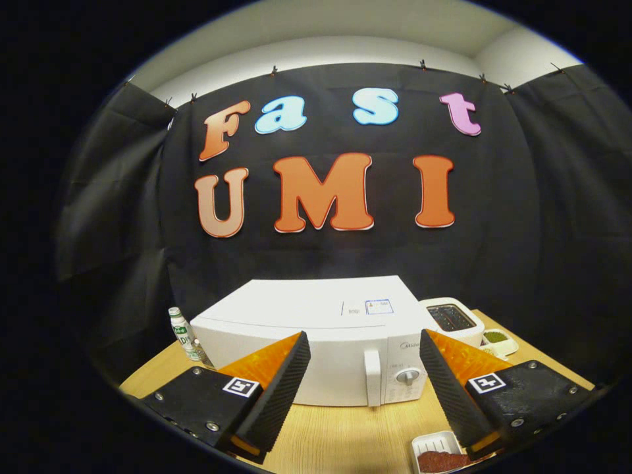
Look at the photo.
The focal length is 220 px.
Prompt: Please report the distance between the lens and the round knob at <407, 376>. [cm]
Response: ~24.3 cm.

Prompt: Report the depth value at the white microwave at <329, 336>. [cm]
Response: ~26.5 cm.

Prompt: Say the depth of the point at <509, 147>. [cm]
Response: ~54.6 cm.

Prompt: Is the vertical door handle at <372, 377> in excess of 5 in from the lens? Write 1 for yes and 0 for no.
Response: 1

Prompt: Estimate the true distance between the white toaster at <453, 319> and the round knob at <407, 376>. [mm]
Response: ~191 mm.

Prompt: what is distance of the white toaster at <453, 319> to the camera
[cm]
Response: ~35.0 cm.

